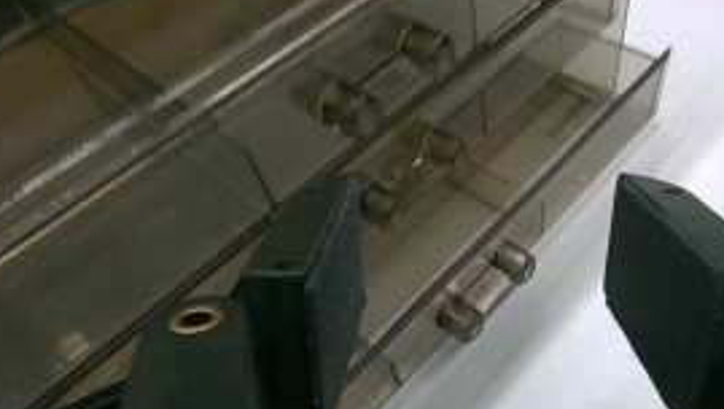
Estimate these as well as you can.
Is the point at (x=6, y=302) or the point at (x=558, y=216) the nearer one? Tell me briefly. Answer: Should be the point at (x=6, y=302).
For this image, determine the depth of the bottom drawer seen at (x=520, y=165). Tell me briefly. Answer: Somewhere near 22.4 cm.
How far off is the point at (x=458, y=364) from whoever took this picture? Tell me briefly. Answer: It's about 17.8 cm away.
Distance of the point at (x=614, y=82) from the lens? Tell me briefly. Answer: 22.8 cm, roughly.
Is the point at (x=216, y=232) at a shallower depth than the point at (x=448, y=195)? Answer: Yes.
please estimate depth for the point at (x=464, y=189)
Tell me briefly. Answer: It's roughly 22.1 cm from the lens.
